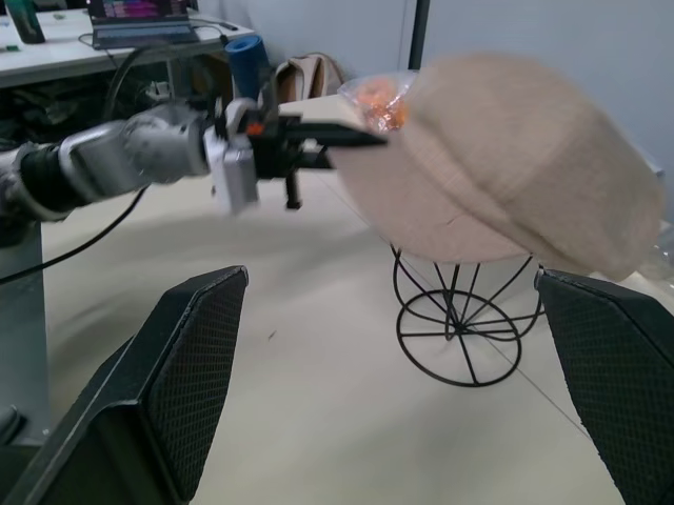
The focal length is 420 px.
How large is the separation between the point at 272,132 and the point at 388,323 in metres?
0.219

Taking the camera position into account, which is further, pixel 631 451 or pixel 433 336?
pixel 433 336

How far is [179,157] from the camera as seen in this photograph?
33.3 centimetres

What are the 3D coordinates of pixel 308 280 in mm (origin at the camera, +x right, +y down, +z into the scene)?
(-26, 32, 466)

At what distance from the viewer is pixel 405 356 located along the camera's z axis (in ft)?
1.300

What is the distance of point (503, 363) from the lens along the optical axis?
39.2 cm

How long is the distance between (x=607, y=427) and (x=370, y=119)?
70.6 cm

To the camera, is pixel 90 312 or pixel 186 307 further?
pixel 90 312

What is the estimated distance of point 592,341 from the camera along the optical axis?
7.9 cm

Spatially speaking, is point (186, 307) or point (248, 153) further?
point (248, 153)

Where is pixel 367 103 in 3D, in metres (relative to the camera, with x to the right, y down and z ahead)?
(0.065, -0.271, 0.759)

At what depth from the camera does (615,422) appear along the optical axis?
73mm

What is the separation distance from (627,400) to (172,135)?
333 mm

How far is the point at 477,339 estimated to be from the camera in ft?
1.358

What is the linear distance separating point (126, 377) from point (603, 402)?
8.2 cm

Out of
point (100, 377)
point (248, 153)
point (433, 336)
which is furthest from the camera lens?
point (433, 336)

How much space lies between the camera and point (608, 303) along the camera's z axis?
0.246 feet

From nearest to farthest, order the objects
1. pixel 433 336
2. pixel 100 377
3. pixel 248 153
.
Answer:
1. pixel 100 377
2. pixel 248 153
3. pixel 433 336

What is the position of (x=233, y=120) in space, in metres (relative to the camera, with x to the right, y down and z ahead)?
(-0.077, -0.103, 0.325)

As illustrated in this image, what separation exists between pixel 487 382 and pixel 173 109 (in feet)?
1.185

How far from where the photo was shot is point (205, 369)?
7.5 centimetres

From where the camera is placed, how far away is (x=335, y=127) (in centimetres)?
34.1
